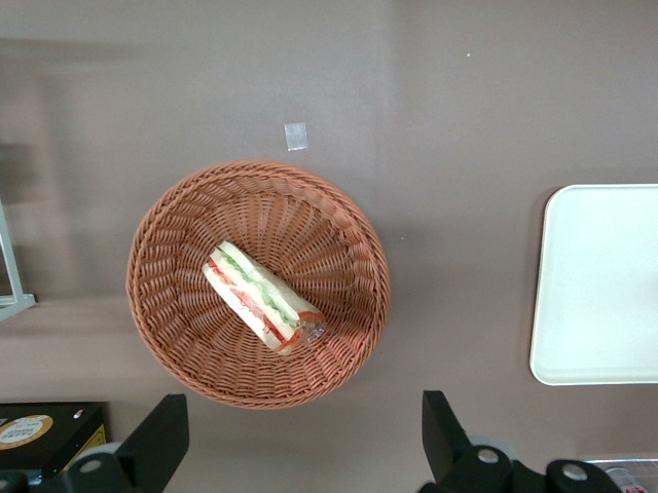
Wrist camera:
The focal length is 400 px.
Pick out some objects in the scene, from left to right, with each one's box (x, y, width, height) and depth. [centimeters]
black box: [0, 402, 107, 82]; 46.6 cm
brown wicker basket: [127, 161, 263, 248]; 47.9 cm
wrapped sandwich: [203, 241, 122, 113]; 40.0 cm
white rectangular tray: [531, 185, 127, 200]; 51.6 cm

